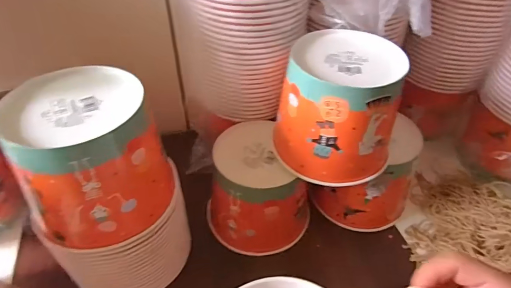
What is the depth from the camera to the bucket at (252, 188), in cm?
50.8
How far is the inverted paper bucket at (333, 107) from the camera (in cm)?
43.2
